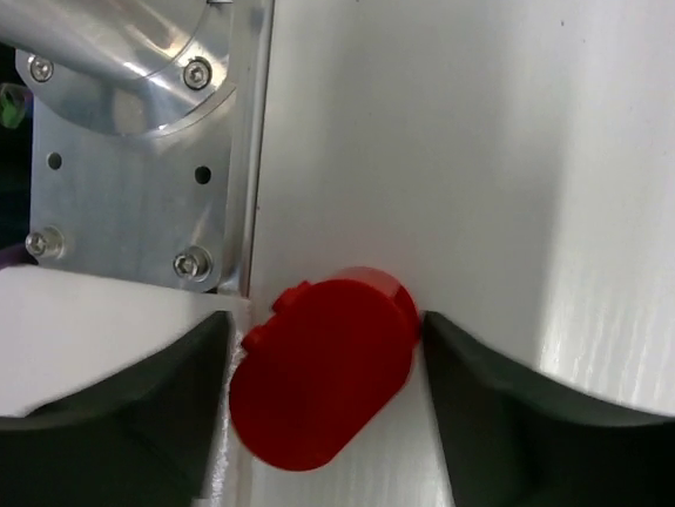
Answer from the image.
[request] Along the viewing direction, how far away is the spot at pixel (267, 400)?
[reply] 0.126 m.
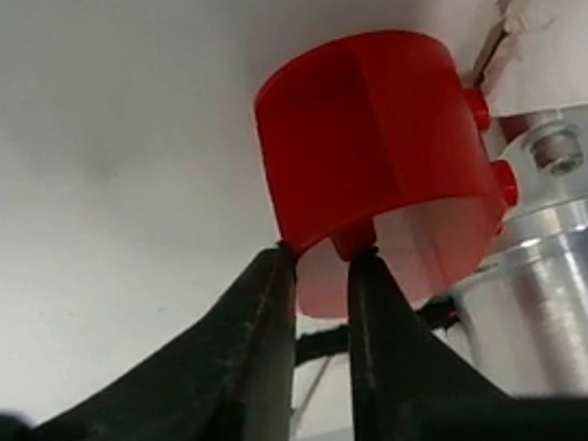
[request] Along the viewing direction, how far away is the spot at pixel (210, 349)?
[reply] 0.099 m.
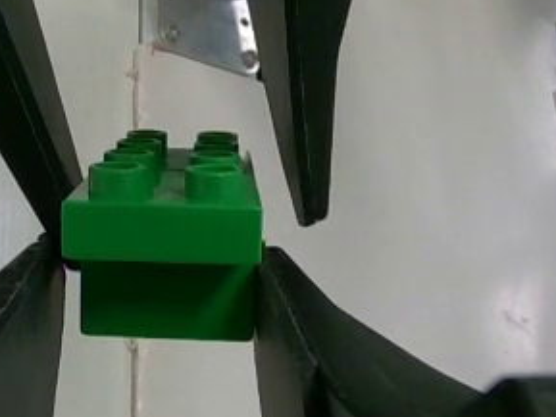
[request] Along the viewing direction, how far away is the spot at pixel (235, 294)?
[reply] 0.132 m.
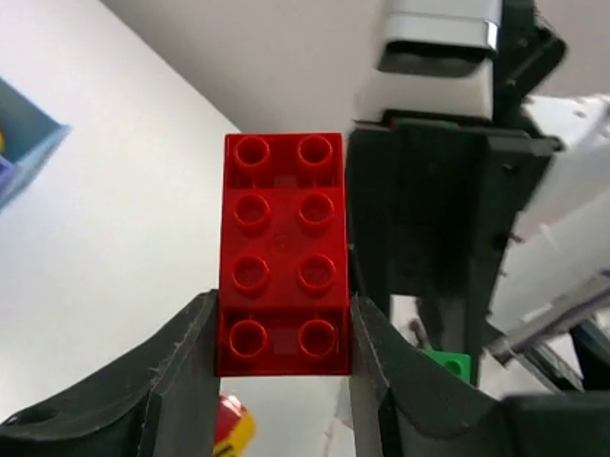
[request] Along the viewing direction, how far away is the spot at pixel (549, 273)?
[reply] 0.524 m.
